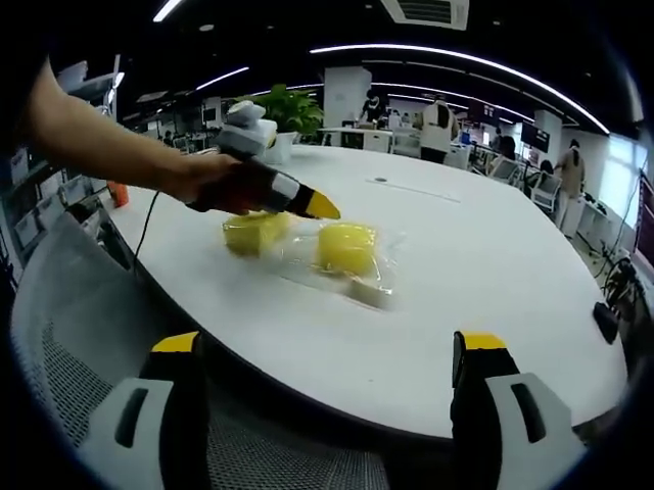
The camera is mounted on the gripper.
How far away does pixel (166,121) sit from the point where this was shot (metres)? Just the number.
4.387
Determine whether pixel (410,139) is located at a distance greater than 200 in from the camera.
No
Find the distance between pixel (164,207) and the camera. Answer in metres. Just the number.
0.477
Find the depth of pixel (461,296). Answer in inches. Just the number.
9.2
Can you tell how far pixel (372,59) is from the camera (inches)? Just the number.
154.6
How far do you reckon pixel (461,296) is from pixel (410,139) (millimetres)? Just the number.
3334
